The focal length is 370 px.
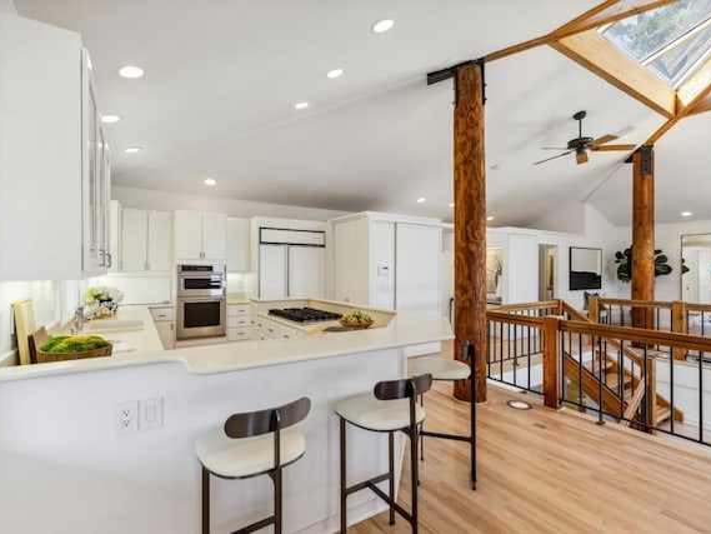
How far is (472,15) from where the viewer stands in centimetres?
266

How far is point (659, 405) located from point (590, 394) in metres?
1.33

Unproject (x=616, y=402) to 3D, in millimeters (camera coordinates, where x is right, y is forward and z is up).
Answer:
(3468, 4960, -1794)

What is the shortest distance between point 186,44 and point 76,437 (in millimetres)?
2021

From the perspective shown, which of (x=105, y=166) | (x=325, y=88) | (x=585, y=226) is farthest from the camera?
(x=585, y=226)

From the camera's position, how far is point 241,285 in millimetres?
6029

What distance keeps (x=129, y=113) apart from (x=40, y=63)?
6.14ft

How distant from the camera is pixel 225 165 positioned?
190 inches

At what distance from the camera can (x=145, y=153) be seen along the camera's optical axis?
12.7 feet

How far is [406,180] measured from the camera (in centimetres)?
612

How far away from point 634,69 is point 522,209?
13.5ft

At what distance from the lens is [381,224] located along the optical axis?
5487 millimetres

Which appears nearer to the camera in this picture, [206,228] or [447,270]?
[206,228]

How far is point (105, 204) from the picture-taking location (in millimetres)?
2008

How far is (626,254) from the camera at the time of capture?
29.6 feet

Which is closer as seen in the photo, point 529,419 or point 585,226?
point 529,419

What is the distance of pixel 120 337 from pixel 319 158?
10.6ft

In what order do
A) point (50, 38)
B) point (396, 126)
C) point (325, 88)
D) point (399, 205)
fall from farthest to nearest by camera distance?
point (399, 205)
point (396, 126)
point (325, 88)
point (50, 38)

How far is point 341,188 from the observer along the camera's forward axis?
605cm

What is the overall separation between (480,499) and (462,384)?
154cm

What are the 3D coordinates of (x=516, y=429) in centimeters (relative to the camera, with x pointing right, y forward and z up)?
(132, 304, -133)

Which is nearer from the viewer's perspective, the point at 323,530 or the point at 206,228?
the point at 323,530

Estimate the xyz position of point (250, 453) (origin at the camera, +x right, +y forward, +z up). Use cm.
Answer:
(-40, 139, -71)
